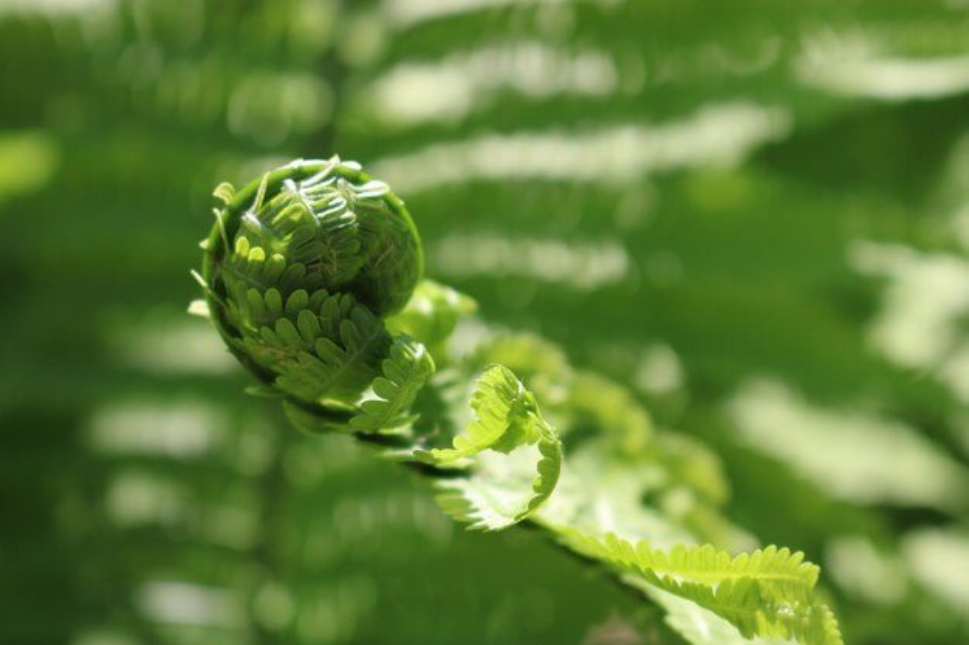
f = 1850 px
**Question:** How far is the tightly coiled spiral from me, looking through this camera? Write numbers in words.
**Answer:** twenty-two centimetres

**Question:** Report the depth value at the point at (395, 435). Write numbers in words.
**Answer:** twenty-three centimetres

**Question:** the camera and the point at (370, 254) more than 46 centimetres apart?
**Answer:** no

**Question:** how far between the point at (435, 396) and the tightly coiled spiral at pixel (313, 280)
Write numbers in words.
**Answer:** four centimetres

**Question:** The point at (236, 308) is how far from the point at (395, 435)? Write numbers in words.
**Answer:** three centimetres

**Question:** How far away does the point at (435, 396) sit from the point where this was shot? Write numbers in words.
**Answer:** twenty-five centimetres

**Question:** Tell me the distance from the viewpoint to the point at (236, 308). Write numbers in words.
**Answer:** twenty-two centimetres

